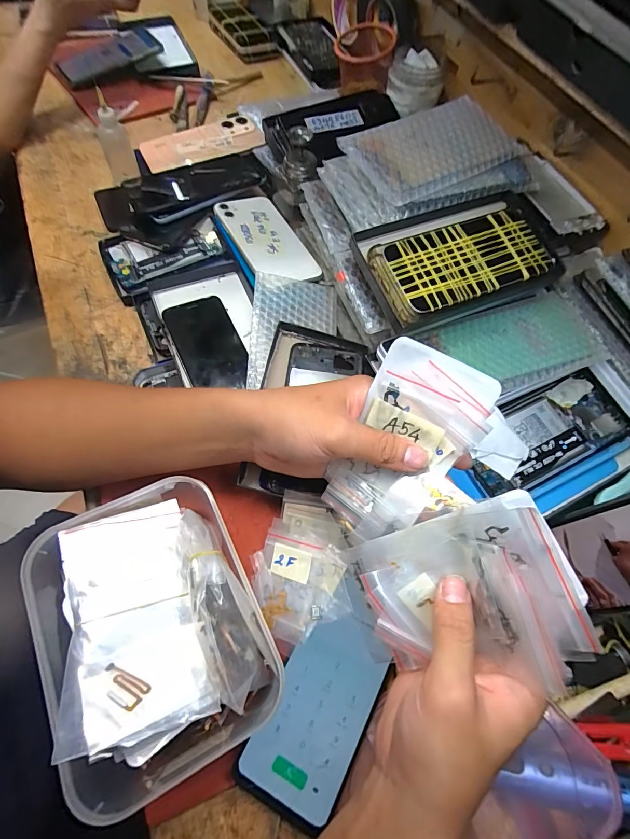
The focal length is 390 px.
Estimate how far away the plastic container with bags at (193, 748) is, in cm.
26.3
